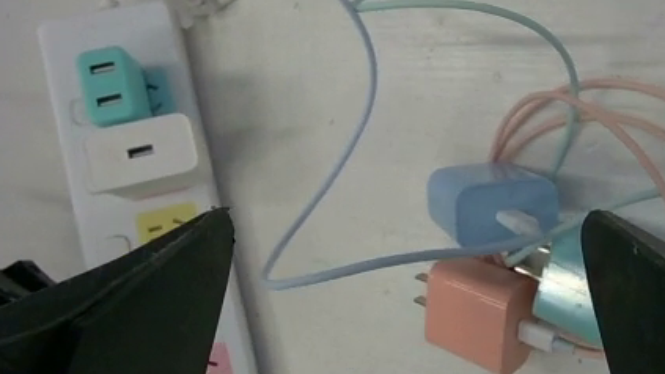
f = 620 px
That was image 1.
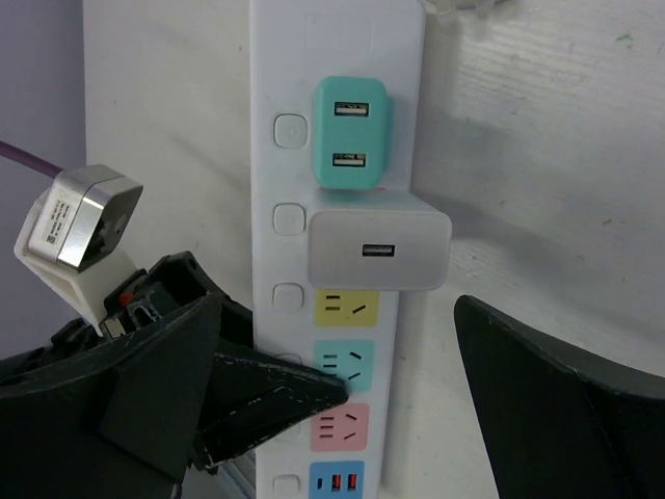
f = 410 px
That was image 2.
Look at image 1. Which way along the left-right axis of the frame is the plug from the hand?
right
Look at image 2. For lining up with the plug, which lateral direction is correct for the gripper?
left
